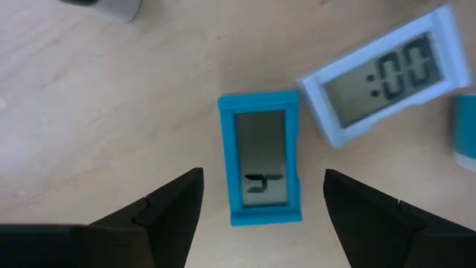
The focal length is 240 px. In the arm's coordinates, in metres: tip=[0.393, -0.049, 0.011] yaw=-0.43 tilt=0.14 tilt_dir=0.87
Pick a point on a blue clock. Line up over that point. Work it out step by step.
Blue clock: at (260, 157)
Spot straight below the gripper: (260, 170)
Gap right in the image ≈ 0.000 m
Gap up in the image ≈ 0.007 m
Image right, in the arm's axes = (cos(yaw), sin(yaw)) = (cos(-0.43), sin(-0.43)) = (0.909, -0.417)
Image up, in the arm's axes = (-sin(yaw), cos(yaw)) = (0.417, 0.909)
Move = gap right · image right + gap up · image up = 0.000 · (0.909, -0.417) + 0.007 · (0.417, 0.909) = (0.003, 0.006) m
Goal = tip + move = (0.393, -0.049) + (0.003, 0.006) = (0.396, -0.043) m
Distance to move = √(0.003² + 0.006²) = 0.007 m
Lined up already (within 0.02 m)? 0.007 < 0.02, so yes
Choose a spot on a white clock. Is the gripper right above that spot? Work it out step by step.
White clock: at (386, 77)
Spot straight below the gripper: (260, 170)
Gap right in the image ≈ 0.057 m
Gap up in the image ≈ 0.045 m
Image right, in the arm's axes = (cos(yaw), sin(yaw)) = (cos(-0.43), sin(-0.43)) = (0.909, -0.417)
Image up, in the arm's axes = (-sin(yaw), cos(yaw)) = (0.417, 0.909)
Move = gap right · image right + gap up · image up = 0.057 · (0.909, -0.417) + 0.045 · (0.417, 0.909) = (0.071, 0.017) m
Goal = tip + move = (0.393, -0.049) + (0.071, 0.017) = (0.464, -0.032) m
Distance to move = √(0.071² + 0.017²) = 0.073 m
Lined up (within 0.02 m)? 0.073 ≥ 0.02, so no
